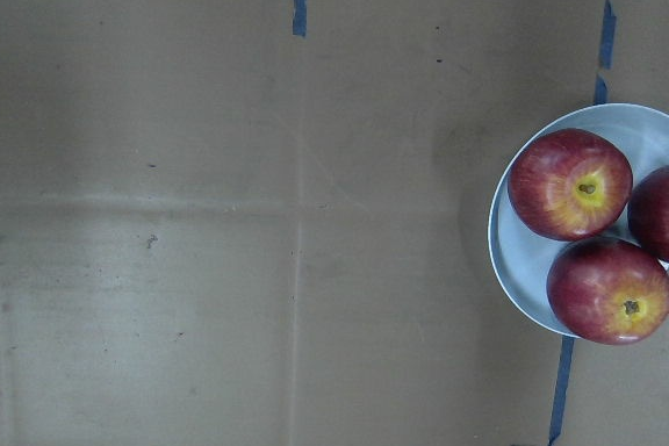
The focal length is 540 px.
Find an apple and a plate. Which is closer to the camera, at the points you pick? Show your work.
Apple: pixel (569, 186), depth ≈ 36.2 cm
Plate: pixel (637, 128), depth ≈ 41.4 cm
Compare the depths: 36.2 < 41.4
Answer: apple
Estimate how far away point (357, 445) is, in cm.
47.3
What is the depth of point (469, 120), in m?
0.421
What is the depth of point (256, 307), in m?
0.451
